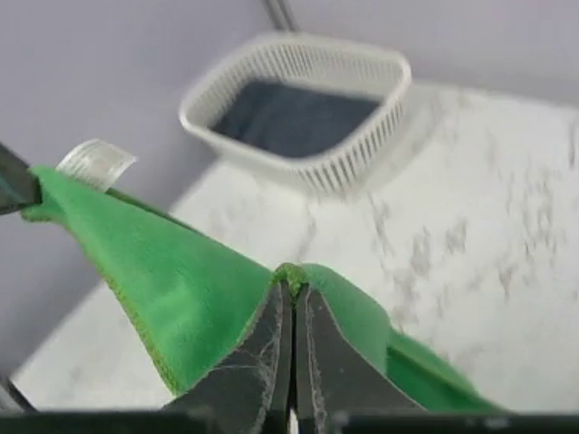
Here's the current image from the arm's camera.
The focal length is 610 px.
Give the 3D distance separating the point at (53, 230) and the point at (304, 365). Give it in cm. roughly 86.4 cm
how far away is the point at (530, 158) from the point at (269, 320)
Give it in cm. Straight line: 70.2 cm.
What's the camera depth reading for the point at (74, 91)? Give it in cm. 85.3 cm or so.
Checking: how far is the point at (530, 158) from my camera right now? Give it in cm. Roughly 74.5 cm.
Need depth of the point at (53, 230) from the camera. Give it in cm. Depth: 88.8 cm.
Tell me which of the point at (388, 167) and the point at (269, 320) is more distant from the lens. The point at (388, 167) is farther.
